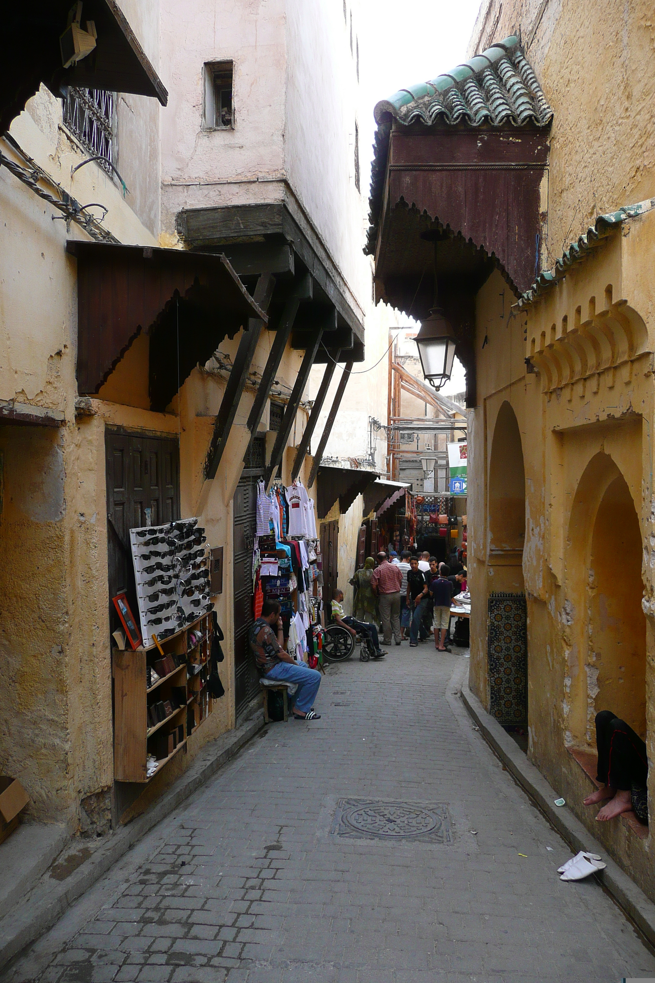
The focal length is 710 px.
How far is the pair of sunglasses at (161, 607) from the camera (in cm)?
533.6
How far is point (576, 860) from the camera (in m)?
4.629
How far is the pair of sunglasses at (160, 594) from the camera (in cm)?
529.7
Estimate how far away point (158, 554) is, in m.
5.379
